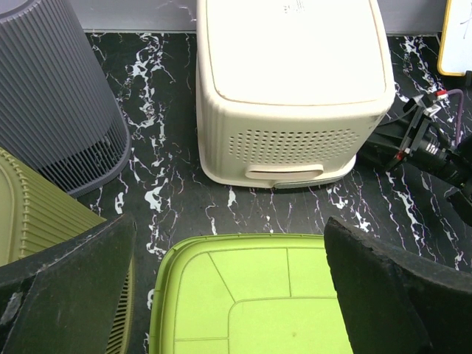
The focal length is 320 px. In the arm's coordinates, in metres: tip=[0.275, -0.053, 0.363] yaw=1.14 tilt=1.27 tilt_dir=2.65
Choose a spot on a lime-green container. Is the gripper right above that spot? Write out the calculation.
Lime-green container: at (245, 302)
Where the gripper would land: (193, 278)
Gap right in the picture ≈ 0.066 m
Gap up in the picture ≈ -0.027 m
Picture right, in the arm's axes = (cos(yaw), sin(yaw)) = (cos(1.14), sin(1.14)) = (0.418, 0.909)
Picture up, in the arm's axes = (-sin(yaw), cos(yaw)) = (-0.909, 0.418)
Move = gap right * picture right + gap up * picture up = 0.066 * (0.418, 0.909) + (-0.027) * (-0.909, 0.418) = (0.052, 0.049) m
Target = tip + move = (0.275, -0.053) + (0.052, 0.049) = (0.327, -0.004) m
Distance to move = sqrt(0.052^2 + 0.049^2) = 0.071 m
Lined up (within 0.02 m)? 0.071 >= 0.02, so no
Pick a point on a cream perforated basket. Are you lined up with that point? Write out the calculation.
Cream perforated basket: at (296, 82)
Where the gripper would land: (193, 278)
Gap right in the picture ≈ 0.104 m
Gap up in the picture ≈ 0.216 m
Picture right, in the arm's axes = (cos(yaw), sin(yaw)) = (cos(1.14), sin(1.14)) = (0.418, 0.909)
Picture up, in the arm's axes = (-sin(yaw), cos(yaw)) = (-0.909, 0.418)
Move = gap right * picture right + gap up * picture up = 0.104 * (0.418, 0.909) + 0.216 * (-0.909, 0.418) = (-0.153, 0.185) m
Target = tip + move = (0.275, -0.053) + (-0.153, 0.185) = (0.122, 0.132) m
Distance to move = sqrt((-0.153)^2 + 0.185^2) = 0.240 m
Lined up (within 0.02 m)? 0.240 >= 0.02, so no
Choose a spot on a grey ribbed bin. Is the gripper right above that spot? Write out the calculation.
Grey ribbed bin: at (20, 94)
Where the gripper would land: (193, 278)
Gap right in the picture ≈ -0.181 m
Gap up in the picture ≈ 0.151 m
Picture right, in the arm's axes = (cos(yaw), sin(yaw)) = (cos(1.14), sin(1.14)) = (0.418, 0.909)
Picture up, in the arm's axes = (-sin(yaw), cos(yaw)) = (-0.909, 0.418)
Move = gap right * picture right + gap up * picture up = -0.181 * (0.418, 0.909) + 0.151 * (-0.909, 0.418) = (-0.213, -0.101) m
Target = tip + move = (0.275, -0.053) + (-0.213, -0.101) = (0.062, -0.154) m
Distance to move = sqrt((-0.213)^2 + (-0.101)^2) = 0.236 m
Lined up (within 0.02 m)? 0.236 >= 0.02, so no
